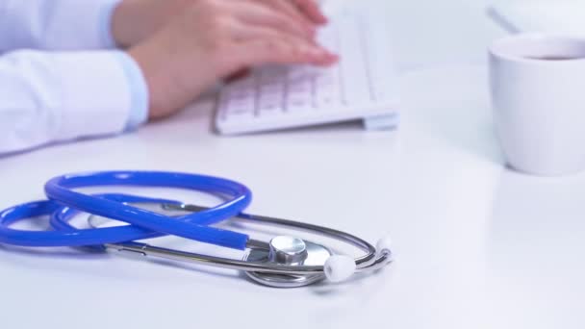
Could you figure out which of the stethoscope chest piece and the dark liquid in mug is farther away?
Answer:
the dark liquid in mug
